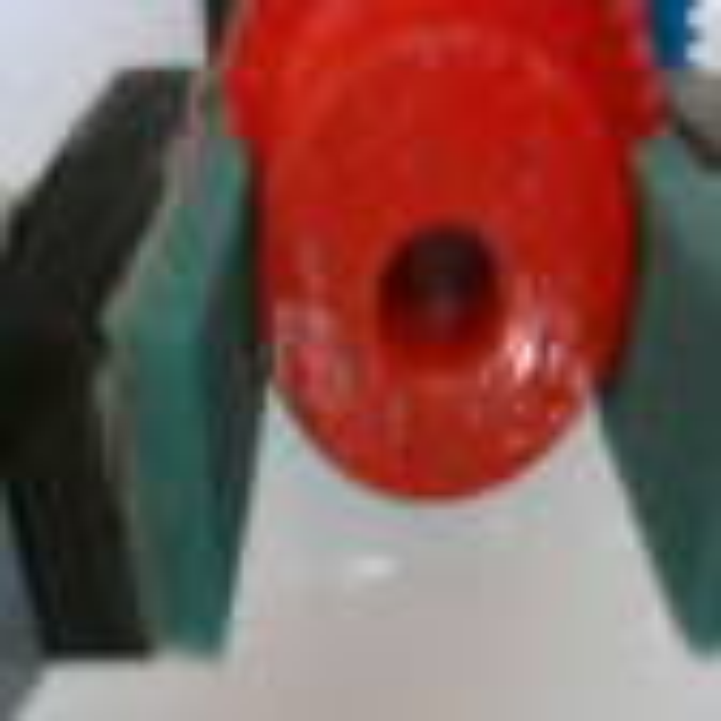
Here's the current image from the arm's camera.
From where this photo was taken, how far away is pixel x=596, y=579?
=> 36.1 centimeters
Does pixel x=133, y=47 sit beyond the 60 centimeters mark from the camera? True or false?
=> false
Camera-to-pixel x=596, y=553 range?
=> 35.6 centimeters
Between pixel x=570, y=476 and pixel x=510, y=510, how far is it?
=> 3.8 centimeters
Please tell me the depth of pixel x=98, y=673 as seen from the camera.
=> 38.0 centimeters
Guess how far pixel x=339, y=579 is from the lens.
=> 35.9 centimeters
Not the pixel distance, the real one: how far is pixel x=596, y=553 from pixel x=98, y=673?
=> 32.6 centimeters
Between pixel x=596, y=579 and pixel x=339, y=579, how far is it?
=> 15.4 centimeters
